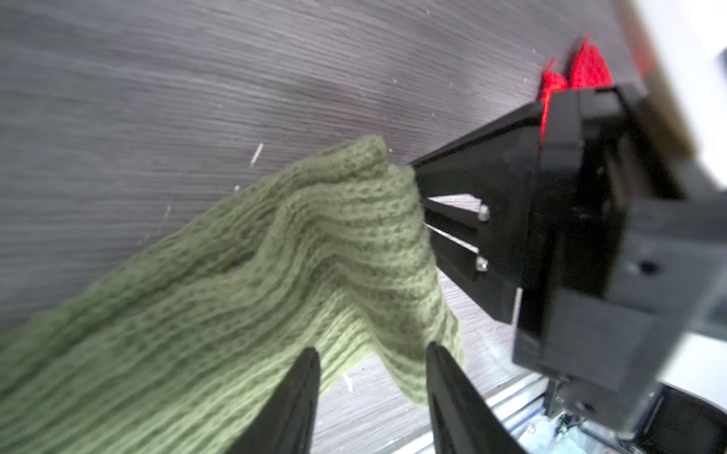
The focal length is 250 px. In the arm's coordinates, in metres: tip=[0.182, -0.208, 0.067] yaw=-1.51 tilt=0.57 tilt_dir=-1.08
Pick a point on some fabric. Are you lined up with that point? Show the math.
Fabric: at (150, 367)
Where the gripper would land: (334, 318)
Gap right in the image ~ -0.070 m
Gap up in the image ~ 0.001 m
Image right, in the arm's axes = (cos(yaw), sin(yaw)) = (cos(-1.51), sin(-1.51)) = (0.061, -0.998)
Image up, in the arm's axes = (-sin(yaw), cos(yaw)) = (0.998, 0.061)
Move = gap right * image right + gap up * image up = -0.070 * (0.061, -0.998) + 0.001 * (0.998, 0.061) = (-0.003, 0.070) m
New position = tip + move = (0.182, -0.208) + (-0.003, 0.070) = (0.179, -0.138) m
Distance to move = sqrt((-0.003)**2 + 0.070**2) = 0.070 m
Lined up (within 0.02 m)? 0.070 >= 0.02, so no
